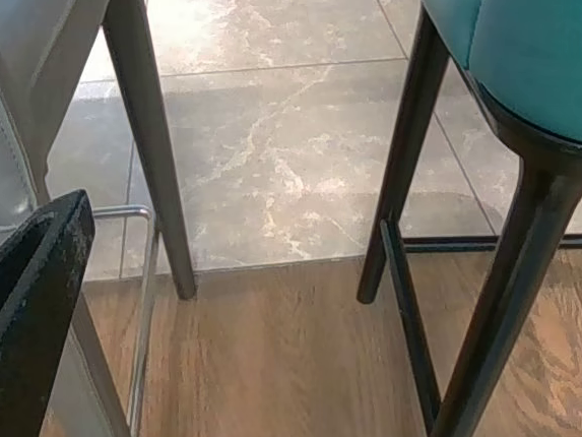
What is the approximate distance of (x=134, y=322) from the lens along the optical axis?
938 mm

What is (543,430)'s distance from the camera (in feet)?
2.648

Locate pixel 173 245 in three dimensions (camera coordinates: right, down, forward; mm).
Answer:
(-155, 36, 872)

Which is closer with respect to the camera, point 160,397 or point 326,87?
point 160,397

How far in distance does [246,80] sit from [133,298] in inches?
24.46

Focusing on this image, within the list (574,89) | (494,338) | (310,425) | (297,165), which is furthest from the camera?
(297,165)

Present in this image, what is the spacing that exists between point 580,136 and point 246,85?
111.4cm

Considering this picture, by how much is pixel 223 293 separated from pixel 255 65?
658 millimetres

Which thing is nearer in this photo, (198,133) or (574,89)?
(574,89)

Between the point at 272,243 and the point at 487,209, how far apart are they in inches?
14.23

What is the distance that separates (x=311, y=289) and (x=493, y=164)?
0.434 m

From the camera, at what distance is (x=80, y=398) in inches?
16.82

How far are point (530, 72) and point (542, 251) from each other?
145 mm

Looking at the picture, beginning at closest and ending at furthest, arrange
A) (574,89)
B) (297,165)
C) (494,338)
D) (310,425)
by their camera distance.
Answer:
1. (574,89)
2. (494,338)
3. (310,425)
4. (297,165)

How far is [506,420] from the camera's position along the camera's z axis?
2.682 feet

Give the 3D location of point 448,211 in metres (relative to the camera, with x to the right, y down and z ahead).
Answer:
(0.264, -0.011, 1.090)

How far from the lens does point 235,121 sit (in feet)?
4.278

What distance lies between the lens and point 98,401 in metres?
0.433

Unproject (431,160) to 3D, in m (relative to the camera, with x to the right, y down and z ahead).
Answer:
(0.256, -0.106, 1.189)

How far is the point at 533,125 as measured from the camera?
357 mm

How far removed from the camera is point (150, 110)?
724 mm

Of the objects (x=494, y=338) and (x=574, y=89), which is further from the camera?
(x=494, y=338)

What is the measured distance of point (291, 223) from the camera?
108.3 centimetres
